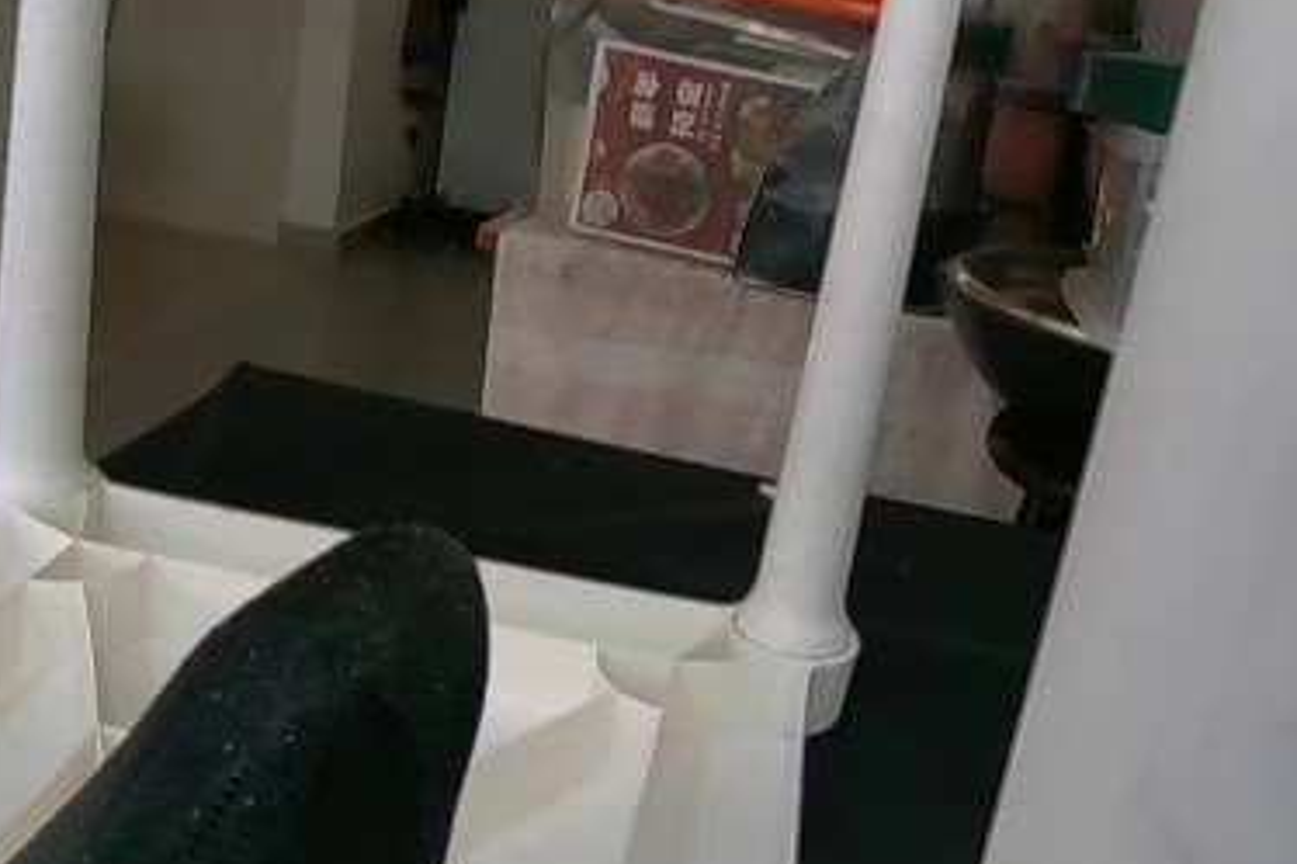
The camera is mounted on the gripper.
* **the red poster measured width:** 17.0 centimeters
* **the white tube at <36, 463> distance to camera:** 56.8 centimeters
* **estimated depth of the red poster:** 134.5 centimeters
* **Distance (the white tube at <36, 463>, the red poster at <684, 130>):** 83.9 centimeters
